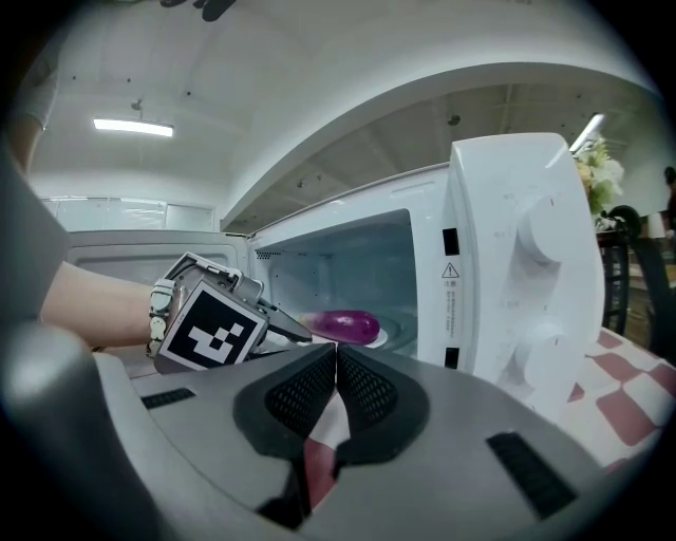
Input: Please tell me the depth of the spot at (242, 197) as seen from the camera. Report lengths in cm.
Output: 208.7 cm
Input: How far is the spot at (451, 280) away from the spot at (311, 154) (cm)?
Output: 180.9 cm
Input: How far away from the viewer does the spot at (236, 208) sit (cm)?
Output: 239.0 cm
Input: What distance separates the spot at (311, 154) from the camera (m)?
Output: 1.432 m
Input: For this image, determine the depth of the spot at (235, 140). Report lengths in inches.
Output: 85.9 in
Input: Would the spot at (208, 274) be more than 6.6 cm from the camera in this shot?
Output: yes
